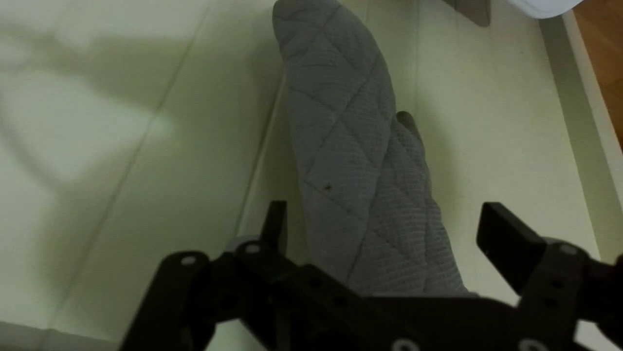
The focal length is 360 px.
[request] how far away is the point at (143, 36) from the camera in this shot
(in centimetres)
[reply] 28.0 centimetres, roughly.
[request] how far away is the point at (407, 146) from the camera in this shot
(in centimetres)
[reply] 25.5 centimetres, roughly.
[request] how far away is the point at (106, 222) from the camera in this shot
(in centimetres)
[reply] 22.1 centimetres, roughly.
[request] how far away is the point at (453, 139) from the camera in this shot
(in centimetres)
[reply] 43.7 centimetres, roughly.
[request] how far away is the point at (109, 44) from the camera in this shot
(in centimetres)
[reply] 26.3 centimetres, roughly.
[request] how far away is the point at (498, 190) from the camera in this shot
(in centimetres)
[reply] 44.3 centimetres, roughly.
